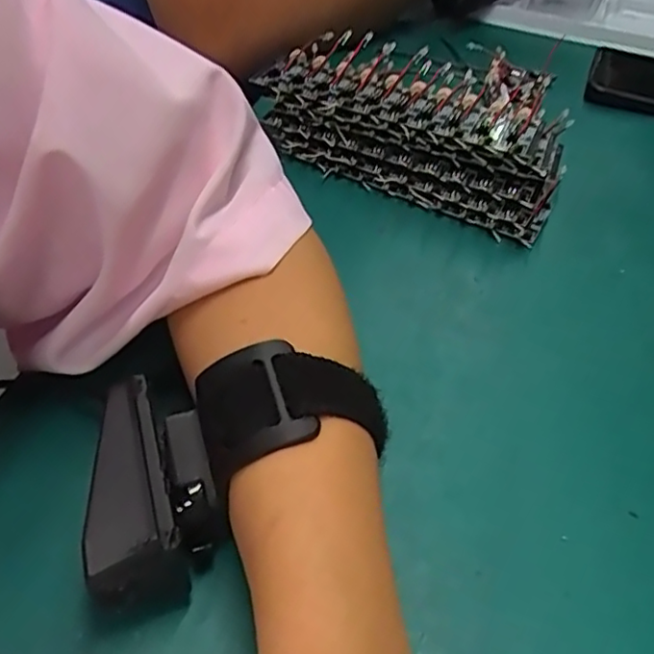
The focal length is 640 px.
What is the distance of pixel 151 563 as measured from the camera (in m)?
0.176

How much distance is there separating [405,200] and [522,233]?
0.220ft

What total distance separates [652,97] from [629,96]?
0.016 metres

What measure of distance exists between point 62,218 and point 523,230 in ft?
0.760

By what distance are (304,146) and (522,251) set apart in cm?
13.8

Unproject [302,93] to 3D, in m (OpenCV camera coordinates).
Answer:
(-0.014, -0.133, 0.364)

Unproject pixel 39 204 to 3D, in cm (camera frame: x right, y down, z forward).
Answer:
(-8.4, -3.6, 18.6)

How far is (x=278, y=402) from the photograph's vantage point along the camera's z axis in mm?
178

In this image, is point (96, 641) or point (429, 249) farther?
point (429, 249)

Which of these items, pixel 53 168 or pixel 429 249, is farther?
pixel 429 249

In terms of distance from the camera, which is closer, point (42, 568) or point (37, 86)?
point (37, 86)

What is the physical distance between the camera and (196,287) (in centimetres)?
20.9

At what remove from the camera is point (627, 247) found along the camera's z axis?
1.085 ft

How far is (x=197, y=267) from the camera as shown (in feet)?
0.681

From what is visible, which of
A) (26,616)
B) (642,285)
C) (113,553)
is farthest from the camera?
(642,285)

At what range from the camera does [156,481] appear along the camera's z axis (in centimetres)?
18.9

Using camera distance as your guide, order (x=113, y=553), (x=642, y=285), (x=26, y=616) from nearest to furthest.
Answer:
1. (x=113, y=553)
2. (x=26, y=616)
3. (x=642, y=285)

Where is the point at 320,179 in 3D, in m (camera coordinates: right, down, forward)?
(-0.004, -0.086, 0.372)

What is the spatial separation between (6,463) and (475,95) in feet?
0.967

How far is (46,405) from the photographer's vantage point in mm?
249

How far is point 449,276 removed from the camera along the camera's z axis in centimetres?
33.3

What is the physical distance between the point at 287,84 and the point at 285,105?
0.012 meters

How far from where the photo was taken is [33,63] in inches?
7.04
